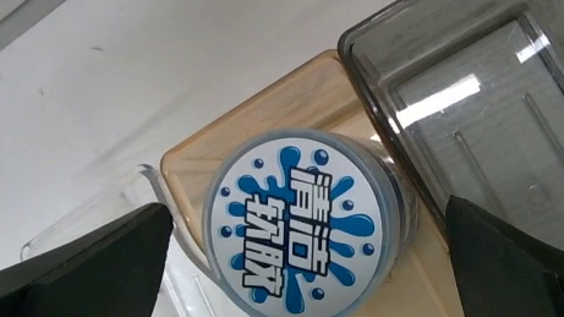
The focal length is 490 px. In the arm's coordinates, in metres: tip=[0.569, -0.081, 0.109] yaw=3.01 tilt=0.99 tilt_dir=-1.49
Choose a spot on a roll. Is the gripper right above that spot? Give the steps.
Roll: at (297, 244)
Where the gripper would land: (314, 210)
Offset right in the image ≈ -0.006 m
Offset up in the image ≈ -0.011 m
Image right, in the arm's axes = (cos(yaw), sin(yaw)) = (cos(3.01), sin(3.01)) = (-0.991, 0.131)
Image up, in the arm's axes = (-sin(yaw), cos(yaw)) = (-0.131, -0.991)
Move = offset right * image right + offset up * image up = -0.006 * (-0.991, 0.131) + (-0.011) * (-0.131, -0.991) = (0.007, 0.010) m
New position = tip + move = (0.569, -0.081) + (0.007, 0.010) = (0.576, -0.071) m
Distance to move = sqrt(0.007^2 + 0.010^2) = 0.012 m
Lined up (within 0.02 m)? 0.012 < 0.02, so yes
